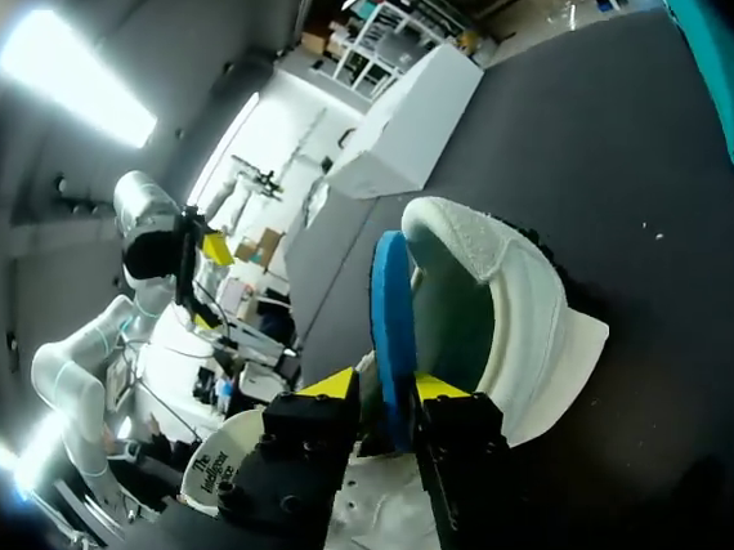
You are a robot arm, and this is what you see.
Estimate the distance from the camera to the surface at (560, 125). Use meters.
Looks like 0.184 m.

Which is the more faraway one, the surface at (229, 189) or the surface at (444, 102)?
the surface at (229, 189)

In terms of distance to the camera, which is greater: the blue underside seen at (390, 317) or the surface at (280, 350)?
The surface at (280, 350) is further away.

Which of the surface at (429, 268) or the surface at (462, 76) is the shorter distance from the camera?
The surface at (429, 268) is closer to the camera.

For this image, determine the depth of the surface at (251, 94). Use meters.
Roughly 3.764 m from the viewpoint.

Could you work out the distance between the blue underside seen at (390, 317) and the surface at (444, 102)? Use meters.
Estimated: 0.416 m.

Calculate the distance from the surface at (251, 94) to the surface at (429, 268). Use meters.
About 5.271 m, straight-line.

